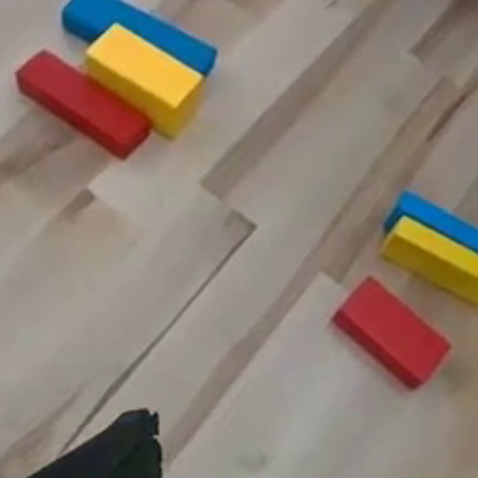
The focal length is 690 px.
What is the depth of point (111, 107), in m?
0.389
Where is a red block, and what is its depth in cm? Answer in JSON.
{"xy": [58, 88], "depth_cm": 38.6}
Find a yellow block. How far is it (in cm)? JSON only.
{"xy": [158, 83], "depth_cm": 38.2}
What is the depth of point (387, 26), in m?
0.479
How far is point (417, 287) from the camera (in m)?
0.403
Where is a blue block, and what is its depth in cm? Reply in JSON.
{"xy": [92, 13], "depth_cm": 40.9}
